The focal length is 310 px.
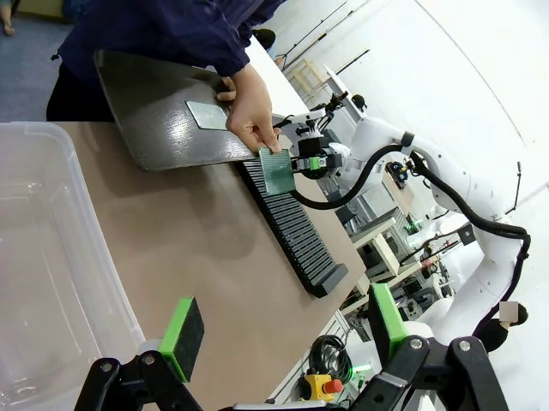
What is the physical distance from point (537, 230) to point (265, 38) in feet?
11.98

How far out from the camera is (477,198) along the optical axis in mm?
548

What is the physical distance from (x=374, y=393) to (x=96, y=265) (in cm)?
33.5

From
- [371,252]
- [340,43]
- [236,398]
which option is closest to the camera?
[236,398]

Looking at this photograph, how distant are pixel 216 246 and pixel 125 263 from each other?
204 mm

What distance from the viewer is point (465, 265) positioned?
101.41 inches

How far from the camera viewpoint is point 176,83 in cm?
62.8

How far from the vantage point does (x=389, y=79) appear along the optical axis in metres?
3.11

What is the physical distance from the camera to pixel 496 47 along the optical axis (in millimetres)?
2447

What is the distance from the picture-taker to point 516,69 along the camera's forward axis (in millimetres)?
2389

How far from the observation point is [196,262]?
53.8 cm

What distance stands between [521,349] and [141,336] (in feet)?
12.60

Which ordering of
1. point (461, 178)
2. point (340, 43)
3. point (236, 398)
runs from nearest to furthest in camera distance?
point (236, 398), point (461, 178), point (340, 43)

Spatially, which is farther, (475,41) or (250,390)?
(475,41)

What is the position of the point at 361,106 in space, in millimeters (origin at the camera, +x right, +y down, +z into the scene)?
(926, -1100, 3092)

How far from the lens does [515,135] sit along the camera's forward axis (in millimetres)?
2561

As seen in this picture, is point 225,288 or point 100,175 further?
point 225,288

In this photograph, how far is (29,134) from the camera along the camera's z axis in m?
0.29

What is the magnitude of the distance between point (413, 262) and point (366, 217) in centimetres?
75.0

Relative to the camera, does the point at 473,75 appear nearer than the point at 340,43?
Yes

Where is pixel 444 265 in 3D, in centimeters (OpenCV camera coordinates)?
(164.5, 53.1, 266.5)

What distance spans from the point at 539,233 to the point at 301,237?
3.34 meters

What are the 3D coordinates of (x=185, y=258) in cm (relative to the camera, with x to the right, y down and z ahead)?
(-15.4, 8.4, 52.3)
